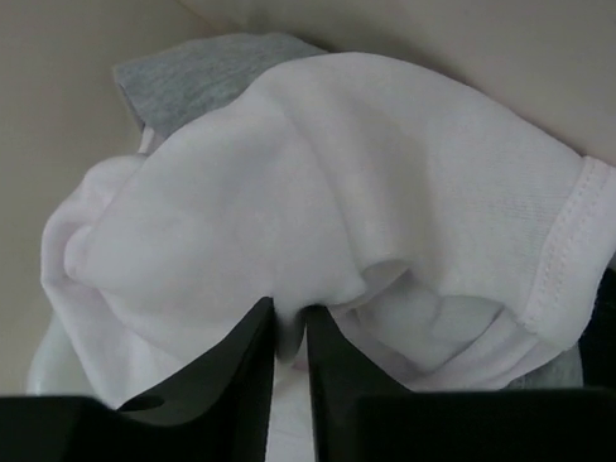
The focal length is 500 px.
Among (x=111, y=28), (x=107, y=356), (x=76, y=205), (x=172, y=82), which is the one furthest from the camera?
(x=111, y=28)

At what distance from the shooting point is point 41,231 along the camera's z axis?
273mm

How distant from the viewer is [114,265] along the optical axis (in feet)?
0.549

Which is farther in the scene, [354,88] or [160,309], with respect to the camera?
[160,309]

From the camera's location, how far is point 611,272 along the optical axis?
162 millimetres

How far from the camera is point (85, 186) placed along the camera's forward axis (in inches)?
7.71

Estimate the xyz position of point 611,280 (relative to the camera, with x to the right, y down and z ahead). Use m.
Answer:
(0.099, 0.016, 0.160)

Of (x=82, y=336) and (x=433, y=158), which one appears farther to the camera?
(x=82, y=336)

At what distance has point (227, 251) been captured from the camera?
0.150 metres

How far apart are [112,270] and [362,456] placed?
0.154 m

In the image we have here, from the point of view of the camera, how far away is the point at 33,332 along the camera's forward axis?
305 millimetres

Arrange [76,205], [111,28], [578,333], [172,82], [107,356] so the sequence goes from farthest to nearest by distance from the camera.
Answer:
[111,28]
[107,356]
[76,205]
[172,82]
[578,333]

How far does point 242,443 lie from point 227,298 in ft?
0.252

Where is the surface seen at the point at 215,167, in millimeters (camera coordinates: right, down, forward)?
(-26, -18, 140)

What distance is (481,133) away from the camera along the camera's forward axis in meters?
0.132

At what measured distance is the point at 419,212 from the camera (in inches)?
5.16

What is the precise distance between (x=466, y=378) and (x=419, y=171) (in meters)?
0.063

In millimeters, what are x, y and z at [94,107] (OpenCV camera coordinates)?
(-111, -64, 258)

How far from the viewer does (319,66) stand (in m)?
0.135

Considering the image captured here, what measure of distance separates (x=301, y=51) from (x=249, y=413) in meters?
0.113

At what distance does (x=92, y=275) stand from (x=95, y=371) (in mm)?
67

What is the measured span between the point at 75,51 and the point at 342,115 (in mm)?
167

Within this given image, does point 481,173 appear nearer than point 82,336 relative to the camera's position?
Yes
